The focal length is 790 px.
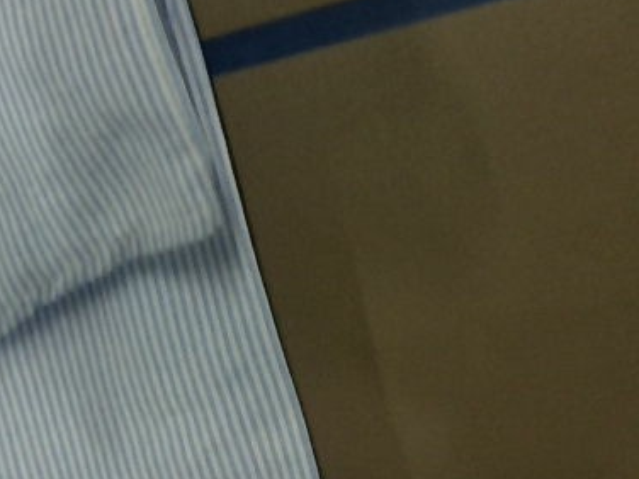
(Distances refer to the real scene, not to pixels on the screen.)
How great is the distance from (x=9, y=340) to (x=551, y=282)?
13.8cm

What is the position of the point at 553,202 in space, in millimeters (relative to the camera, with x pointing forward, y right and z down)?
(183, 53, -9)

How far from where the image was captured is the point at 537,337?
0.188 m

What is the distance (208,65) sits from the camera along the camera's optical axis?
19.4 centimetres

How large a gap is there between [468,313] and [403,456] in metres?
0.039

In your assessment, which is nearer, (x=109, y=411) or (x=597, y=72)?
(x=597, y=72)

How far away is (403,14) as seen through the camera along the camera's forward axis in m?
0.184

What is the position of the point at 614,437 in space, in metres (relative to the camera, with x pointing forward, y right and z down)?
(0.188, 0.067, 0.045)

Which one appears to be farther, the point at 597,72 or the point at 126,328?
the point at 126,328

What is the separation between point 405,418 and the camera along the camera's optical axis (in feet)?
0.645

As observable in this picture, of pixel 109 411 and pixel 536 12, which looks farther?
pixel 109 411

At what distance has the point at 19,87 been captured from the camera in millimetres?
188

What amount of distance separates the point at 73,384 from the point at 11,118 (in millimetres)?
71

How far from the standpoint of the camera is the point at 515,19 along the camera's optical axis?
180mm

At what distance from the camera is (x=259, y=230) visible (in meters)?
0.197

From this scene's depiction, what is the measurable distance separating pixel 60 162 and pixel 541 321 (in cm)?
12.1

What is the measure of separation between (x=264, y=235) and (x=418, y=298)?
0.041 metres

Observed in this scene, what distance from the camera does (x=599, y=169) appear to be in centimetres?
18.1

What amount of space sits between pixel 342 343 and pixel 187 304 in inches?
1.56

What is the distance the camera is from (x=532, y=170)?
183mm

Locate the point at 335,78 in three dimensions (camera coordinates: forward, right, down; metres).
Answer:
(0.189, 0.004, -0.039)
